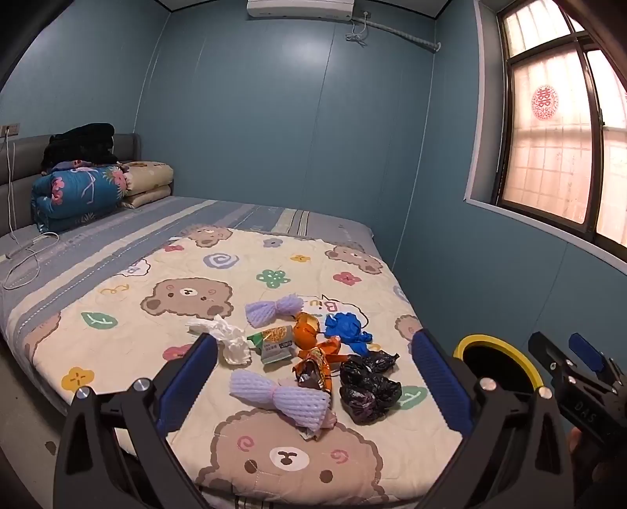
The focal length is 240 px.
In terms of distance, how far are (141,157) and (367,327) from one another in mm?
2543

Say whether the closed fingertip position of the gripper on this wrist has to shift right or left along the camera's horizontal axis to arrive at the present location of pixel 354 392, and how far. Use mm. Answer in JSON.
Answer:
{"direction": "right", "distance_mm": 59}

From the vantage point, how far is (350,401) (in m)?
0.302

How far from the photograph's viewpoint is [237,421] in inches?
10.42

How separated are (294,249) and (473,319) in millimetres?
772

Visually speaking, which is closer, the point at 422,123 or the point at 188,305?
the point at 188,305

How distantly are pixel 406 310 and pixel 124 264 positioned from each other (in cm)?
92.9

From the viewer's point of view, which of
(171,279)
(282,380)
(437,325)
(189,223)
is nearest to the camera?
(282,380)

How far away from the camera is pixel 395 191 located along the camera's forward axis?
5.827 ft

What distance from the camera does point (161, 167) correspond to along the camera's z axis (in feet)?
5.269

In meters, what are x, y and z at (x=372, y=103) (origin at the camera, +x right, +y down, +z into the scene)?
(0.459, -1.264, 1.526)

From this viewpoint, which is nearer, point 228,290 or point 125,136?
point 228,290

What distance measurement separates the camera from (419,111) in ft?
4.916

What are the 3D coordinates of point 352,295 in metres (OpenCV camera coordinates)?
(0.108, 0.081, 0.652)

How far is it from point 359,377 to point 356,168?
1.704m

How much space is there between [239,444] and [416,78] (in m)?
2.301

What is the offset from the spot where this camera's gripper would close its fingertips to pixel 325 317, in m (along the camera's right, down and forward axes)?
(0.029, 0.084, 0.417)

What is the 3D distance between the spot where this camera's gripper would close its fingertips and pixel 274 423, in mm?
237

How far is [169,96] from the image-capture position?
1.538 m

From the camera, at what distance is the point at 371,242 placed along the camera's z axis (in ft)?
4.571

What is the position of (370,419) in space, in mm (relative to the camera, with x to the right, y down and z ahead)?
(82, 222, 291)

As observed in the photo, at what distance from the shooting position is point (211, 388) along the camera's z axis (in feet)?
1.021

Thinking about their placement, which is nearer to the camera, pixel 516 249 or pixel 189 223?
pixel 516 249

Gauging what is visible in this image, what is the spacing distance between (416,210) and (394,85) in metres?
1.060

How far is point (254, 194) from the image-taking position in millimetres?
1882

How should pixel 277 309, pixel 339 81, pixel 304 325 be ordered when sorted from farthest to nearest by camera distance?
1. pixel 339 81
2. pixel 277 309
3. pixel 304 325

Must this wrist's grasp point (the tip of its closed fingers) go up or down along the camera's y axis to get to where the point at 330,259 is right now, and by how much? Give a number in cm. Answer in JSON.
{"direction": "up", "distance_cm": 5.9}
